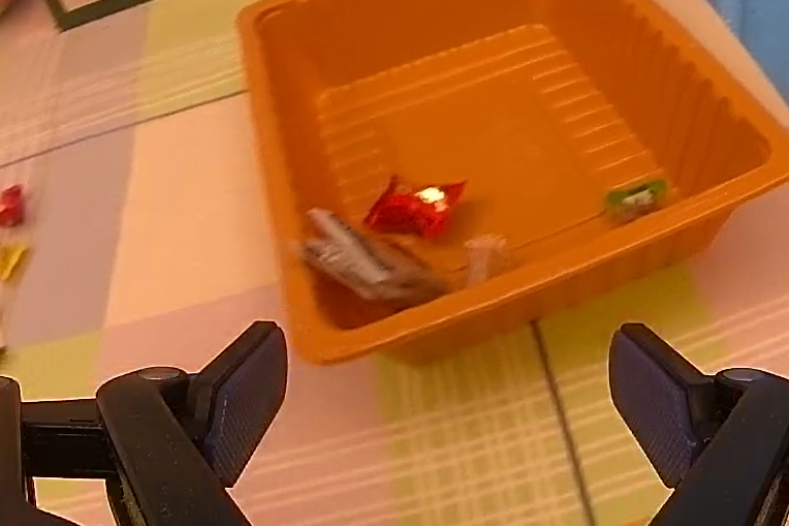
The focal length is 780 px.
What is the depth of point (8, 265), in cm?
41.4
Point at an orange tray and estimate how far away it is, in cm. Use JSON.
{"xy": [504, 60], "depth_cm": 47.8}
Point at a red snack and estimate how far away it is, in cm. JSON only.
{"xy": [407, 210], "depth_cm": 37.6}
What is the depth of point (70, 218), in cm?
44.4
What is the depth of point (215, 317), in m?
0.37
